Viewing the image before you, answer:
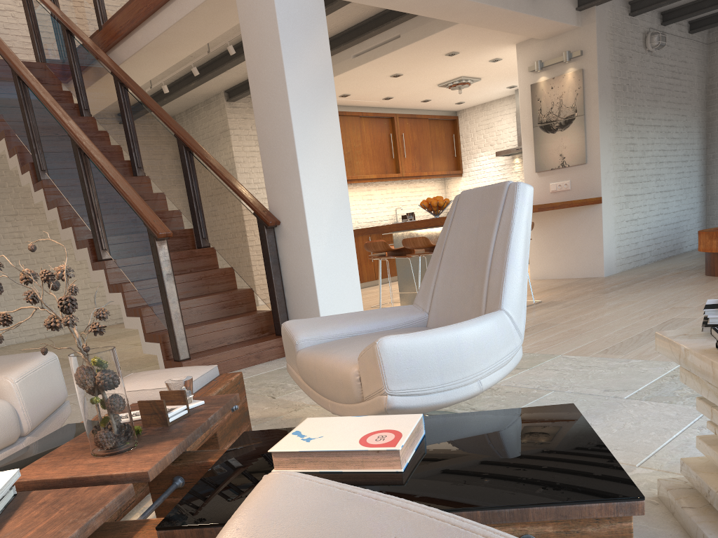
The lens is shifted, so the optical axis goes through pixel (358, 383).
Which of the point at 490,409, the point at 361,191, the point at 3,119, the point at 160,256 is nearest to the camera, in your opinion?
the point at 490,409

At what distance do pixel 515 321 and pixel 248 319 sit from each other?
2923 mm

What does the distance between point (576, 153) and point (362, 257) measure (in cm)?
373

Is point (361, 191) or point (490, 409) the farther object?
point (361, 191)

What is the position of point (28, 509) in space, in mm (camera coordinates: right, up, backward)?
(-714, -274, -1320)

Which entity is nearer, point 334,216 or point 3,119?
point 334,216

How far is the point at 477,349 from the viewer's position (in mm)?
2169

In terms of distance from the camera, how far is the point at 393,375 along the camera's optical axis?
1.99m

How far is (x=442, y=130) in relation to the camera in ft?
36.5

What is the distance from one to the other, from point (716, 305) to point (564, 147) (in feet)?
20.7

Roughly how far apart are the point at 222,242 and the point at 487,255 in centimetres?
330

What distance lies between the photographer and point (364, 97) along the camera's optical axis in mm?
9071

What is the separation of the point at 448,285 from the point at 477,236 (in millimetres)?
253

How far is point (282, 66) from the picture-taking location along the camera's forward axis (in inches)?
166

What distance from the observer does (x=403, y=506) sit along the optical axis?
794mm

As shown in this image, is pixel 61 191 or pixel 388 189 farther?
pixel 388 189

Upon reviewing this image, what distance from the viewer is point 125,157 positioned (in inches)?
364

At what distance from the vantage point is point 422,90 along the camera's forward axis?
30.1ft

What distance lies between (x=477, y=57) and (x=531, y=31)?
1.12 metres

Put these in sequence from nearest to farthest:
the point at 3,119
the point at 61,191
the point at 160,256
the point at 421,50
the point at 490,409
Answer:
1. the point at 490,409
2. the point at 160,256
3. the point at 61,191
4. the point at 3,119
5. the point at 421,50

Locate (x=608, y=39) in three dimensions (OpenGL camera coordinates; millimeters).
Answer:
(2771, 3819, -6795)

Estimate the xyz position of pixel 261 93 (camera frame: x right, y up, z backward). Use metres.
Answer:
(-0.71, 2.11, -4.45)

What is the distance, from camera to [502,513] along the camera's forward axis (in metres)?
1.15
